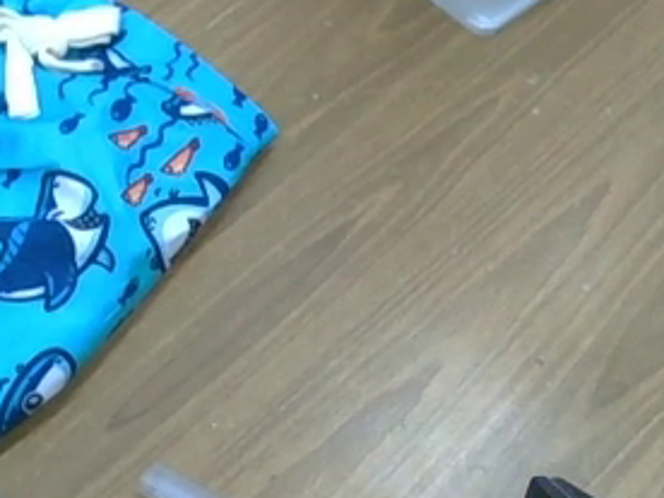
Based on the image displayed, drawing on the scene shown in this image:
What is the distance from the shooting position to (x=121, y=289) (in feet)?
1.361

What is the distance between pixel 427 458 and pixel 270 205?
147 millimetres

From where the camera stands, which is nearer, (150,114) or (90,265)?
(90,265)

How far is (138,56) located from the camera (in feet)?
1.577

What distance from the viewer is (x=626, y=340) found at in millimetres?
443

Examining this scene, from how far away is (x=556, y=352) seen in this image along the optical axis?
0.438m

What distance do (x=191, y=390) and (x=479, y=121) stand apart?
206 mm

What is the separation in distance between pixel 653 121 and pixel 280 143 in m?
0.193

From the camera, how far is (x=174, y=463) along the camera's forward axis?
40.4 cm

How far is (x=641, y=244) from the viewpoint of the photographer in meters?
0.469

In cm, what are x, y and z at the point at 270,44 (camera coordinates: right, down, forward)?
(-3.3, -10.7, 52.0)

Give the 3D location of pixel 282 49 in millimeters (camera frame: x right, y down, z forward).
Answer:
(-27, -104, 520)

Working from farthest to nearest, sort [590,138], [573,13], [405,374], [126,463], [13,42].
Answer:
[573,13], [590,138], [13,42], [405,374], [126,463]

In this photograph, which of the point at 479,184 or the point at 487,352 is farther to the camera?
the point at 479,184

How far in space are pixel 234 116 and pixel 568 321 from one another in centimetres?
18.7

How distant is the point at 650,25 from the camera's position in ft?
1.763

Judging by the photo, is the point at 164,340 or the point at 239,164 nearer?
the point at 164,340

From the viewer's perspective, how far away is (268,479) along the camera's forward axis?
40.2 centimetres

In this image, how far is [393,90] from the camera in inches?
20.04

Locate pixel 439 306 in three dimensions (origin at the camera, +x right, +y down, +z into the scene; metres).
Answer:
(0.050, 0.028, 0.447)

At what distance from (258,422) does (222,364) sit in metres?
0.033

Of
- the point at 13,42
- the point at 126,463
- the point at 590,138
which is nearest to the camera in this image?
the point at 126,463

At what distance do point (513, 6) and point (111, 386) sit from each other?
0.295 metres
